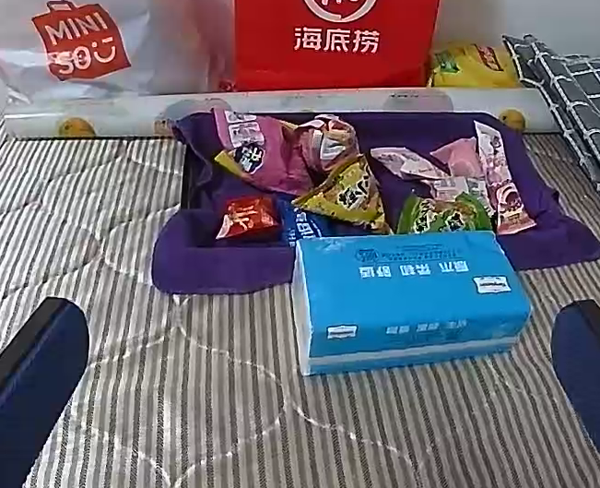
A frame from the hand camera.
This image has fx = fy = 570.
the point at 288,164 range from camera	50.4 cm.
estimated depth of the point at 210,38	63.9 cm.
farther of the point at 429,370 and the point at 169,473	The point at 429,370.
depth of the point at 188,461	33.7 cm.
depth to the point at 108,468	32.7 cm.
viewer distance to the point at 407,277	38.4 cm.
Euclidean the point at 210,38–the point at 188,461	48.8 cm.
